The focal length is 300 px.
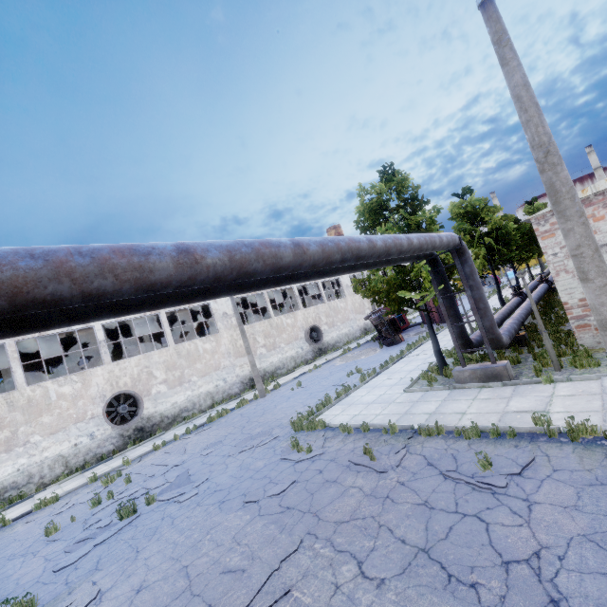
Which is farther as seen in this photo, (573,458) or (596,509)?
(573,458)

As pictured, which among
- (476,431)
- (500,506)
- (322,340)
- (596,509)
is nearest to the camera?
(596,509)

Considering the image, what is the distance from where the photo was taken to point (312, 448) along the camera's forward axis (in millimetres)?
9953

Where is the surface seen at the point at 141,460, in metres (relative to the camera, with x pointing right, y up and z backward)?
(-8.10, -7.86, -15.20)

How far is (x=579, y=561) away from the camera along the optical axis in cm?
387

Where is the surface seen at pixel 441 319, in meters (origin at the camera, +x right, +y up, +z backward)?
(12.43, -1.41, -27.33)

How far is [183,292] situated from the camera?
447 centimetres

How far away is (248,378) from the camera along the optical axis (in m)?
25.6

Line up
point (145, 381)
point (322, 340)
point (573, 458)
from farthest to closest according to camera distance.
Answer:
point (322, 340) > point (145, 381) > point (573, 458)

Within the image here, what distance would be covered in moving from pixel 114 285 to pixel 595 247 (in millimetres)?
7192

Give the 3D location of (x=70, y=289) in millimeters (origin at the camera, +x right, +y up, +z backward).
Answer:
(-2089, 123, -2723)

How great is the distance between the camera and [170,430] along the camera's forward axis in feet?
65.3

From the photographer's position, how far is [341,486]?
23.8ft

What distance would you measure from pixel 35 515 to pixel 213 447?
7112 millimetres

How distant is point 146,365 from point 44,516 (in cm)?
971

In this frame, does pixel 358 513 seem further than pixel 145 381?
No

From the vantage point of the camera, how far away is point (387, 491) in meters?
6.48

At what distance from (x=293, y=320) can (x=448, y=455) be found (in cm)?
2430

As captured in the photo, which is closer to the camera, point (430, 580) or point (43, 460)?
point (430, 580)

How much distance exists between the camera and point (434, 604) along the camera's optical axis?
12.9 feet

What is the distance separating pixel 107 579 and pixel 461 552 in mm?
7332

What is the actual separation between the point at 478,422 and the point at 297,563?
18.7 feet

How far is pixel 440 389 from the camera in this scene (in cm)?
1132
